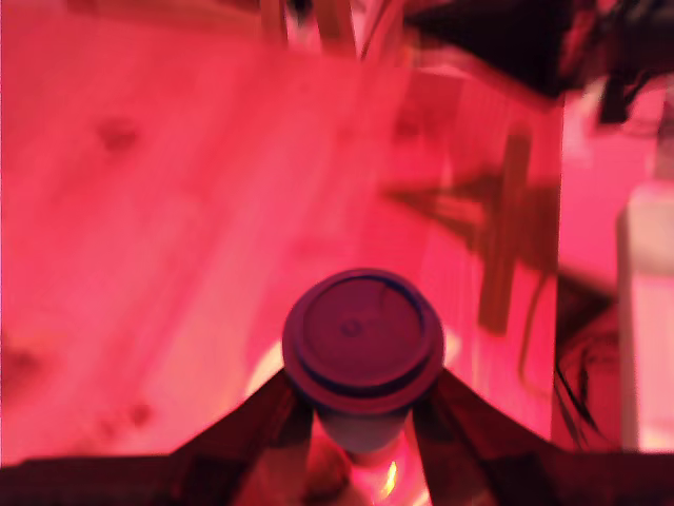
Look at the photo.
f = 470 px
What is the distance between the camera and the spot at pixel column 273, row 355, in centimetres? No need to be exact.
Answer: 28 cm
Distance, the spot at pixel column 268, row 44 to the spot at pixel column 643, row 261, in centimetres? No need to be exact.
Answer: 35 cm
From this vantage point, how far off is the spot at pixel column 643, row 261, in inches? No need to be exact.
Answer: 12 in
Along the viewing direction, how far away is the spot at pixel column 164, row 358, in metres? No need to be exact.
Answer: 0.28 m
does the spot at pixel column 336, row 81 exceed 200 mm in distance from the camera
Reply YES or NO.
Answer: YES
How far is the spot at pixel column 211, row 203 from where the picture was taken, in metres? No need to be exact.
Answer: 0.34 m
